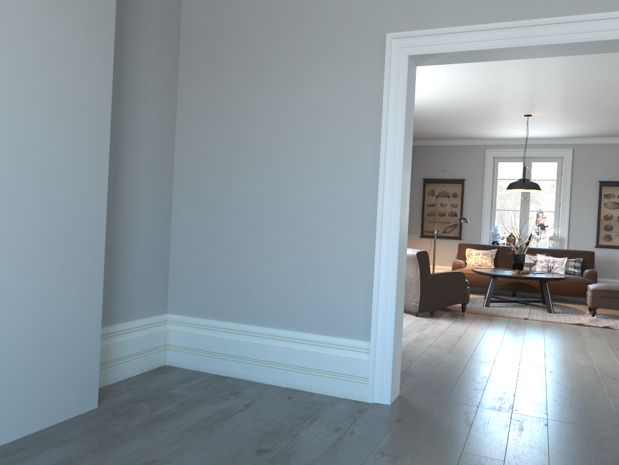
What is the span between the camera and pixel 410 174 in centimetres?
335

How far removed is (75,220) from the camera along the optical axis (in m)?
2.70

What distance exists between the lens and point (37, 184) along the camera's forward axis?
248cm

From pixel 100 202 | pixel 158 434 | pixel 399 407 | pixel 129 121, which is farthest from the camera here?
pixel 129 121

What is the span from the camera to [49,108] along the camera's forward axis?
2.52 meters

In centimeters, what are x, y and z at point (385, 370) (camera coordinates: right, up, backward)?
(45, -84, -319)

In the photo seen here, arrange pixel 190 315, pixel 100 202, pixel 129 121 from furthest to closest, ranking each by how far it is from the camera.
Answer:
1. pixel 190 315
2. pixel 129 121
3. pixel 100 202

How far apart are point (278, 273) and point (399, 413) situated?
113 cm

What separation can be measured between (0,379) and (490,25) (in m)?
3.01

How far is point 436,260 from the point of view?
10.2 m

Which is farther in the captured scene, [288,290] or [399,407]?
[288,290]

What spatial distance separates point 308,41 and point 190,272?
1.75 m

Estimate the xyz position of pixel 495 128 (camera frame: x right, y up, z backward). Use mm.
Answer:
(3021, 1638, -8714)

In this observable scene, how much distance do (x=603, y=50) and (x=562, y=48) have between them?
221mm

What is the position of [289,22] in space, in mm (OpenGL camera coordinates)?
(-132, 1338, -3482)

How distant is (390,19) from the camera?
3.22 m

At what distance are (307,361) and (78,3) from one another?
236 cm

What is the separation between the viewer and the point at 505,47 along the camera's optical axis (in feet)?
9.66

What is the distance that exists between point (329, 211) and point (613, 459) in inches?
77.4

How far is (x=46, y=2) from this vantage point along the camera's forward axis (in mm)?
2477

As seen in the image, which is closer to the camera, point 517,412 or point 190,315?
point 517,412

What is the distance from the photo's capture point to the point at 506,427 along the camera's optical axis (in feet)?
9.54

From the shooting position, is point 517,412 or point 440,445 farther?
point 517,412
